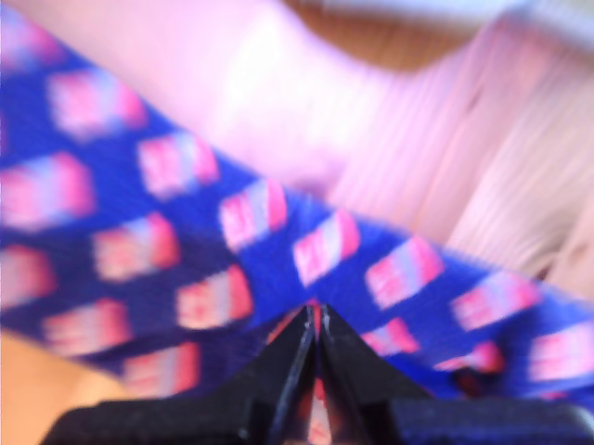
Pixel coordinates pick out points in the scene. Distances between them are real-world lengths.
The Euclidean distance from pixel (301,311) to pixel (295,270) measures 14 millimeters.
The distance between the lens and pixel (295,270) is 123 millimeters.
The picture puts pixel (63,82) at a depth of 110 millimeters.
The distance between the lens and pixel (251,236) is 120 millimeters.
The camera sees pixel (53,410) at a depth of 136 millimeters.
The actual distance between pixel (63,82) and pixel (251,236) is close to 63 millimeters.
